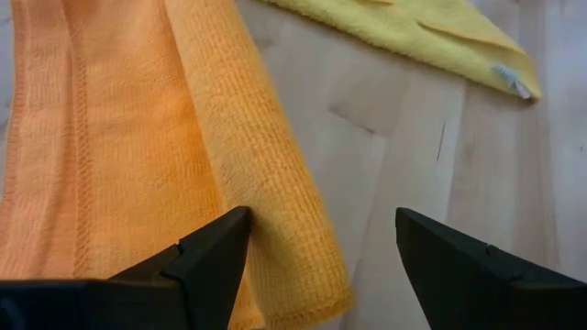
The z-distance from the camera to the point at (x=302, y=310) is 10.1 centimeters.
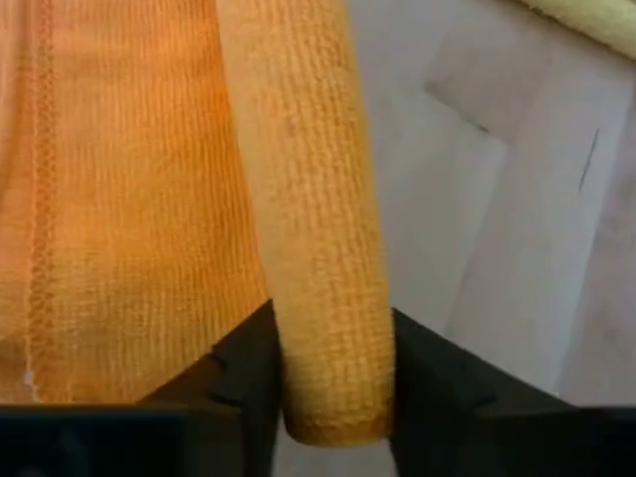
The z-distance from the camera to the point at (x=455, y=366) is 7.1 centimeters.
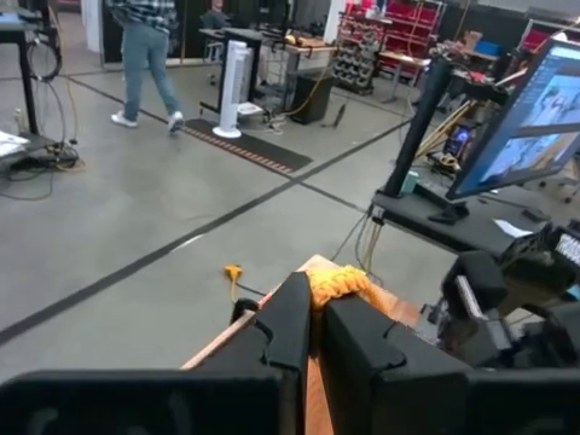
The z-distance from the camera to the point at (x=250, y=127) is 445.2 centimeters.
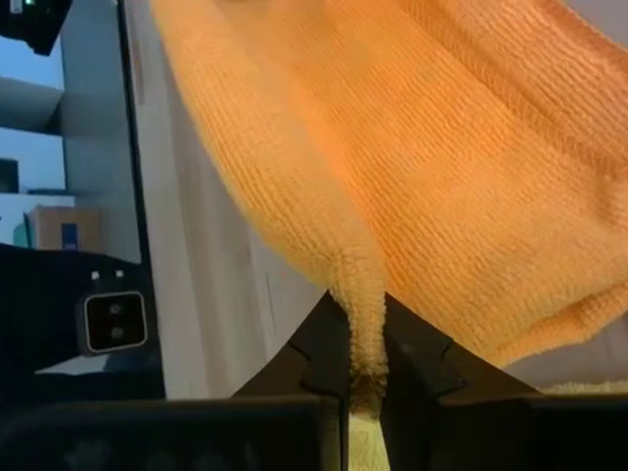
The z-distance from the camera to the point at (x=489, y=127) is 13.6 centimeters.
